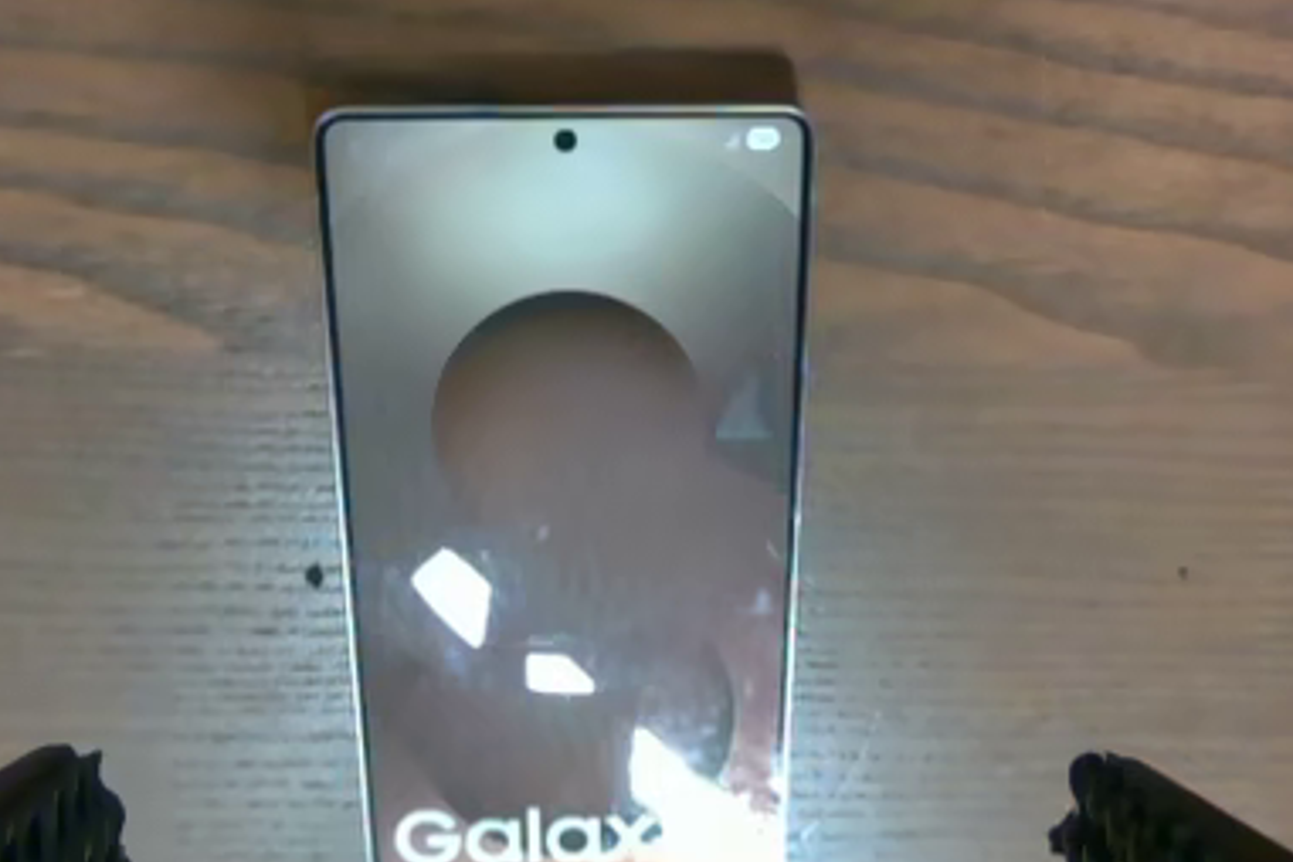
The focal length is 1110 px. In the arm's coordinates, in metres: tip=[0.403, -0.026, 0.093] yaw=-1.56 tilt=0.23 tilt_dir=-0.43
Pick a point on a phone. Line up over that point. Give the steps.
Phone: at (554, 493)
Where the gripper would land: (556, 485)
Offset right in the image ≈ 0.000 m
Offset up in the image ≈ -0.001 m
Image right, in the arm's axes = (cos(yaw), sin(yaw)) = (cos(-1.56), sin(-1.56)) = (0.011, -1.000)
Image up, in the arm's axes = (-sin(yaw), cos(yaw)) = (1.000, 0.011)
Move = offset right * image right + offset up * image up = 0.000 * (0.011, -1.000) + (-0.001) * (1.000, 0.011) = (-0.001, 0.000) m
Target = tip + move = (0.403, -0.026) + (-0.001, 0.000) = (0.402, -0.026) m
Distance to move = sqrt((-0.001)^2 + 0.000^2) = 0.001 m
Lined up already (within 0.02 m)? 0.001 < 0.02, so yes
